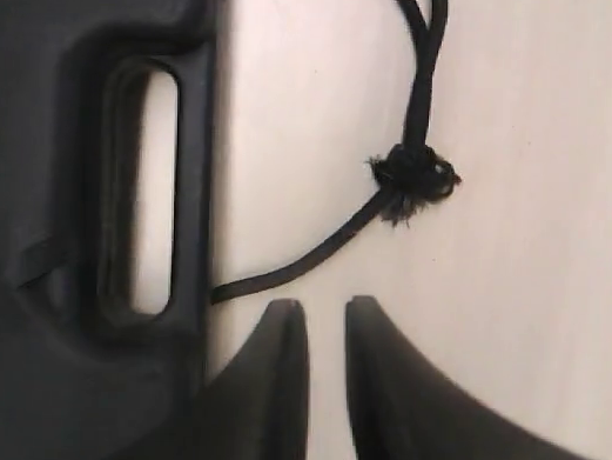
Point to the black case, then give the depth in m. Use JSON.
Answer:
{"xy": [7, 74], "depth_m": 0.186}

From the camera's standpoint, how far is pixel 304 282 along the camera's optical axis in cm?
24.9

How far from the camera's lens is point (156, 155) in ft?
0.766

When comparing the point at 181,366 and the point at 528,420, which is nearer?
the point at 181,366

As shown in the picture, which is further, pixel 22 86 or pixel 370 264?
pixel 370 264

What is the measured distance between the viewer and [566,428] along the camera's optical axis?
256mm

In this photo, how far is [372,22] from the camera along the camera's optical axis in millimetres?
239

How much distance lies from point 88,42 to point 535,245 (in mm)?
191

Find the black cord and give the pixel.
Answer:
(415,175)

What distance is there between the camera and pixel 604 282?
0.251 meters

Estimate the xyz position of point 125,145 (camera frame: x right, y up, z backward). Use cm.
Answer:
(-7.1, 3.4, -23.1)

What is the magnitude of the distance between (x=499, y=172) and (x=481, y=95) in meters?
0.034

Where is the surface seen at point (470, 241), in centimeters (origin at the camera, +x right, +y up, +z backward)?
(7.1, -0.5, -24.7)

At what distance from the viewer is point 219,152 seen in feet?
0.784

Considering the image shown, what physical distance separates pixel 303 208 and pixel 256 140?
3.5cm

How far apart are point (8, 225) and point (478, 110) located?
18.4 centimetres

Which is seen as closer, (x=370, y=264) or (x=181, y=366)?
(x=181, y=366)

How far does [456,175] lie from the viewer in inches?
9.64

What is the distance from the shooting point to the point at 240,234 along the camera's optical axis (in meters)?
0.244
